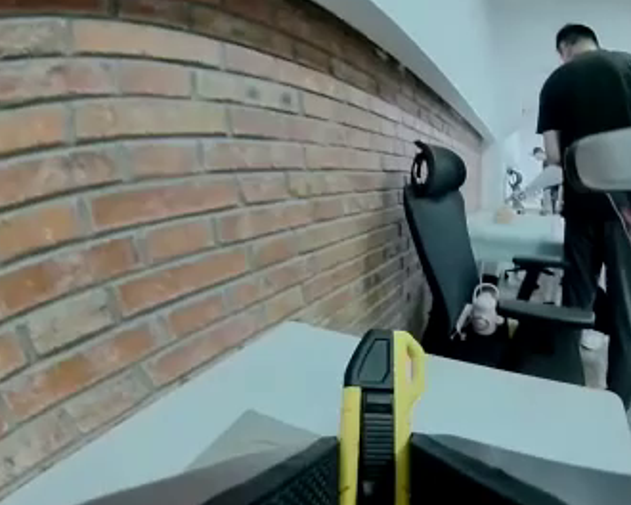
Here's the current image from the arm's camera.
Could you tell me how far apart the yellow-and-black plastic utility knife at pixel (377, 425) and the point at (402, 471) really are (cm)? Round it. Return JSON.
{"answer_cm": 2}
Out of the yellow-and-black plastic utility knife at pixel (377, 425) and the point at (251, 329), which one is the farther away? Return JSON.
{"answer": "point at (251, 329)"}
Guess how far the point at (232, 240) is from the lens. I need it in cm. Round it. Return JSON.
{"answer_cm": 49}
The point at (622, 305) or the point at (402, 471), which one's closer? Return JSON.
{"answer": "point at (402, 471)"}
I want to know how far the point at (303, 347) is from the camera. I need it in cm. Round it. Return JSON.
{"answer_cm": 48}
